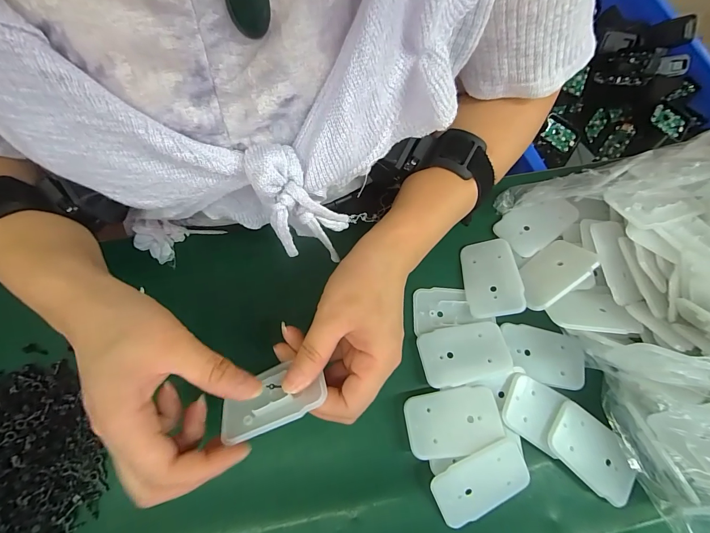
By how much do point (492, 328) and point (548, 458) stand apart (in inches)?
3.86

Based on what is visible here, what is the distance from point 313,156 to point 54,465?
28.7 centimetres

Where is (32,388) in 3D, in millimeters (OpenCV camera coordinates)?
(-246, 93, 258)

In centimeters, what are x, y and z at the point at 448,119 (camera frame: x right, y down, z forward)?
(4.9, -7.7, 17.8)

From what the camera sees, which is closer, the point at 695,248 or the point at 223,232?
the point at 695,248

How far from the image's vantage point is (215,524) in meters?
0.234

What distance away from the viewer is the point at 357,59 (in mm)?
144

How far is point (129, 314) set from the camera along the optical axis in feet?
0.620

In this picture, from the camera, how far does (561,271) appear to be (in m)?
0.278

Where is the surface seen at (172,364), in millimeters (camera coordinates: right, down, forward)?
(-101, 54, 187)

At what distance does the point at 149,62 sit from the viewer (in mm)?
142

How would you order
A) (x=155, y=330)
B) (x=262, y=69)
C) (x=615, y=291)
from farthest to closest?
(x=615, y=291) > (x=155, y=330) > (x=262, y=69)

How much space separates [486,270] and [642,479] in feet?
0.576

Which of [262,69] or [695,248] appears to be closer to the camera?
[262,69]

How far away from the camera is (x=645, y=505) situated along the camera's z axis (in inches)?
8.95

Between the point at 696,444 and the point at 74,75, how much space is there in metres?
0.374

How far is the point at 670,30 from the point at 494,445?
0.724 m

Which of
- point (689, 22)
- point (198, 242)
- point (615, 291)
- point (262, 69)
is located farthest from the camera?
point (689, 22)

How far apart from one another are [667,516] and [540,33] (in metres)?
0.314

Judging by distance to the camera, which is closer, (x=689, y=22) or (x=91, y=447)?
(x=91, y=447)

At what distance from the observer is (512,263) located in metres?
0.287

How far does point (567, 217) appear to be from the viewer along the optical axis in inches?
12.00

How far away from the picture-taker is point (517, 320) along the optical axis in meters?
0.283
